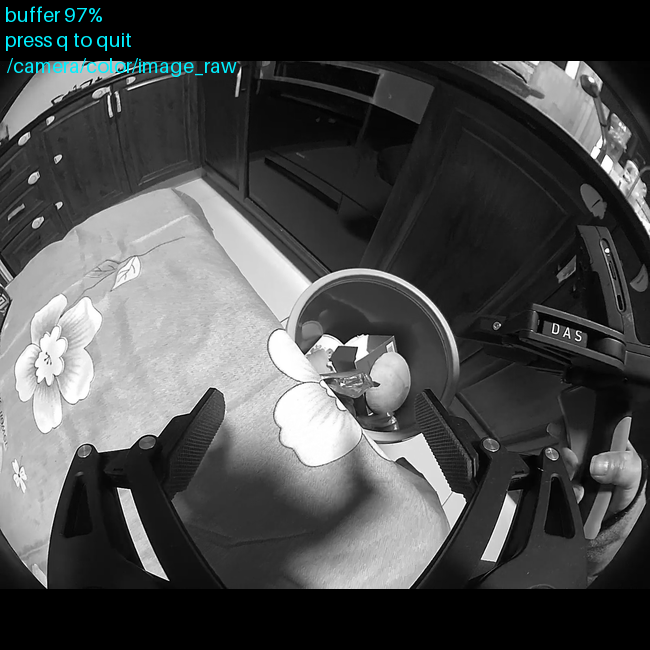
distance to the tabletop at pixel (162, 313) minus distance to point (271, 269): -26.8 inches
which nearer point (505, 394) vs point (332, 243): Point (505, 394)
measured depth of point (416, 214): 17.2 inches
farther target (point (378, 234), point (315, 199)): Point (315, 199)
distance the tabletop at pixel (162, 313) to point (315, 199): 22.4 inches
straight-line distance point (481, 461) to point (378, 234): 21.7 inches
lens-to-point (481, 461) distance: 2.4 inches
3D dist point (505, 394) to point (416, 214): 18.5 inches
